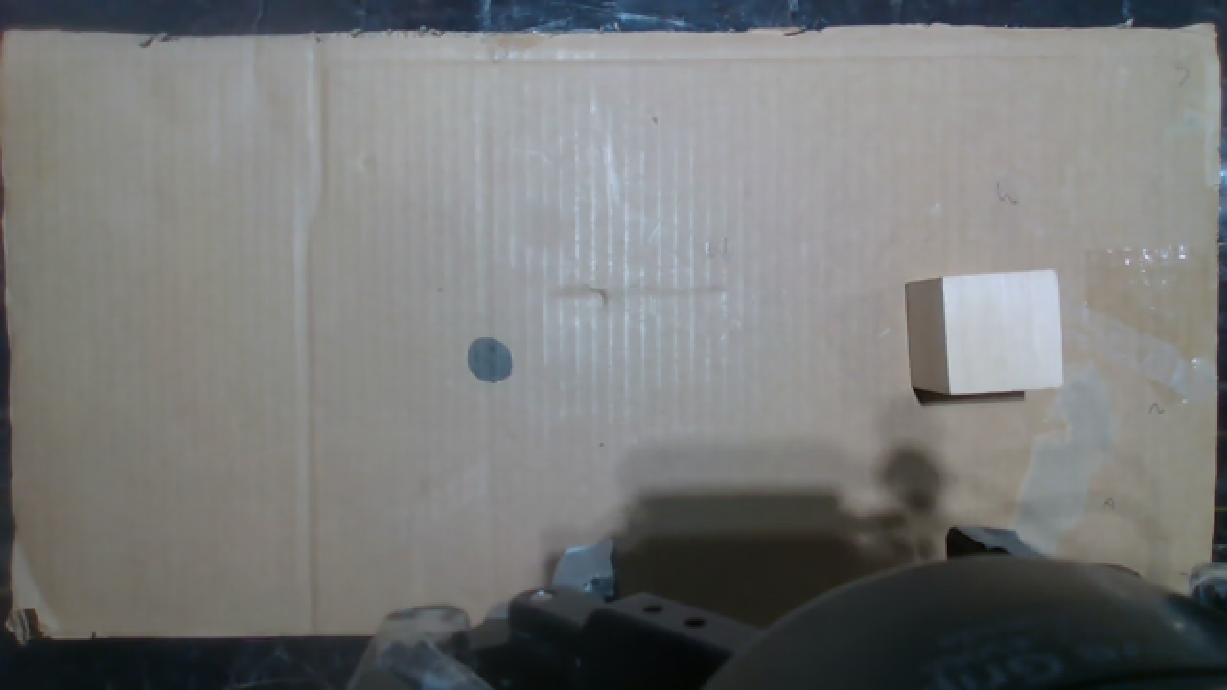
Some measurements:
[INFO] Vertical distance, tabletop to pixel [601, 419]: 0.0 cm.
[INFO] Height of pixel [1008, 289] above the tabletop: 4.9 cm.
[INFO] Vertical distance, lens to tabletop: 41.8 cm.
